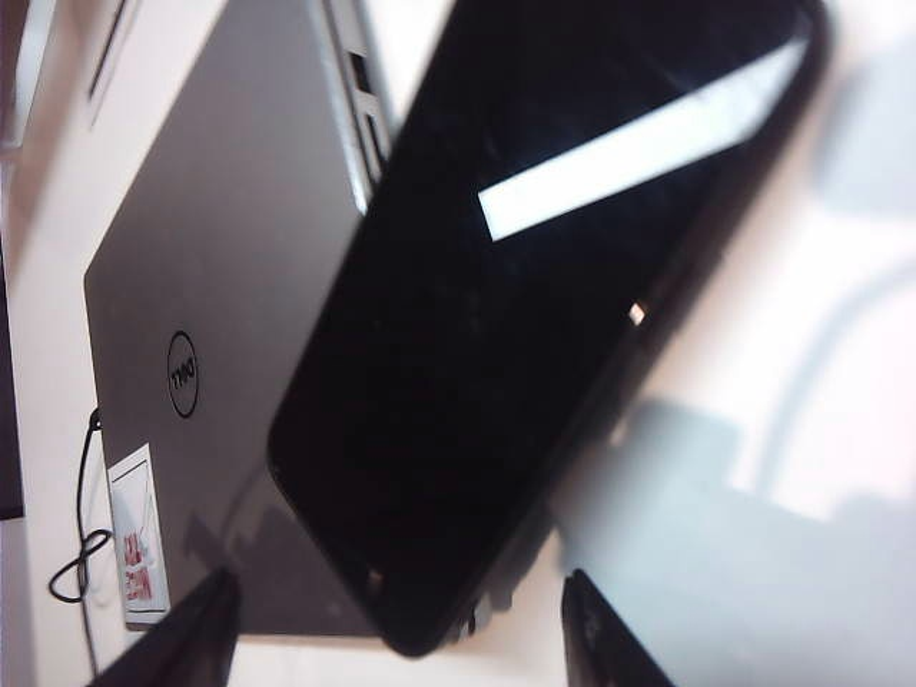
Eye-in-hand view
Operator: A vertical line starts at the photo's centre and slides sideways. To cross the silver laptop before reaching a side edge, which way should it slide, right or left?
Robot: Left
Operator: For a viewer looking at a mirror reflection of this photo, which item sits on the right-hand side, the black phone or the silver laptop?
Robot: The silver laptop
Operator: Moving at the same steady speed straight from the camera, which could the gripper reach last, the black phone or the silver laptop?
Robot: The silver laptop
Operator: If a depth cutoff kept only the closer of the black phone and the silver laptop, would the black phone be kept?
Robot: Yes
